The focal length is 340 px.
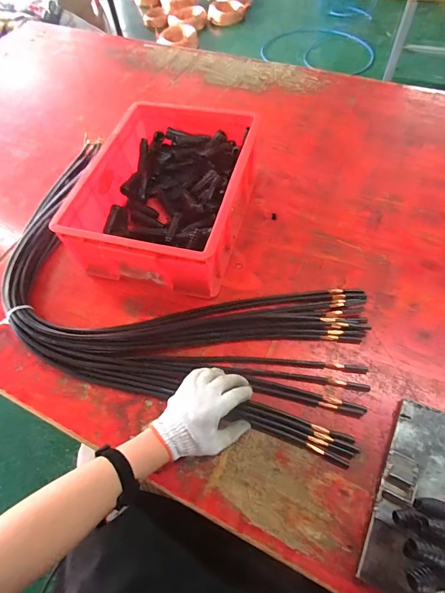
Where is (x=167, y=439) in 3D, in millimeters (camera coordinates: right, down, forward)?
(-80, 209, 497)

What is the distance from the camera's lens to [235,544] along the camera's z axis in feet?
1.665

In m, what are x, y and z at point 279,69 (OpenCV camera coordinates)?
(0.178, -0.713, 1.064)

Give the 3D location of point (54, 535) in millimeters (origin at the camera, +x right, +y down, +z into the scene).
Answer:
(-182, 259, 367)

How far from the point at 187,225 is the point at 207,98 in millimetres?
535

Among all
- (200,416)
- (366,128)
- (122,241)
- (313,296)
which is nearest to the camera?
(200,416)

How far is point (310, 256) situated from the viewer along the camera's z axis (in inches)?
27.40

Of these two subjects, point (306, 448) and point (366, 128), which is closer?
point (306, 448)

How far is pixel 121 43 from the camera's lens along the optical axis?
47.38 inches

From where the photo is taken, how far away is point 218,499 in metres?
0.501

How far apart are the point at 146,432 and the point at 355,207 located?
0.615 meters

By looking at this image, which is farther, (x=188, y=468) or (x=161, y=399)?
(x=161, y=399)

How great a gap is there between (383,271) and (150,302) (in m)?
0.453

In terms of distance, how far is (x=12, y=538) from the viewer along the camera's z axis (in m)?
0.342

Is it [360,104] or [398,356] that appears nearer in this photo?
[398,356]

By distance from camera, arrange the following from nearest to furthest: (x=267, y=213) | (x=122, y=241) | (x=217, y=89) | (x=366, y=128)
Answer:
1. (x=122, y=241)
2. (x=267, y=213)
3. (x=366, y=128)
4. (x=217, y=89)

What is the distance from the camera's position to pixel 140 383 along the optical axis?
59.2 centimetres

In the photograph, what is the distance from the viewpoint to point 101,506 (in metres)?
0.411

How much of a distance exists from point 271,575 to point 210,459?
17.8cm

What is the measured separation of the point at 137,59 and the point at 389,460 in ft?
4.373

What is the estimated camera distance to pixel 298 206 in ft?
2.489

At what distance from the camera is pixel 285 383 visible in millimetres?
566

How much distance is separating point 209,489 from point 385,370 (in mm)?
347
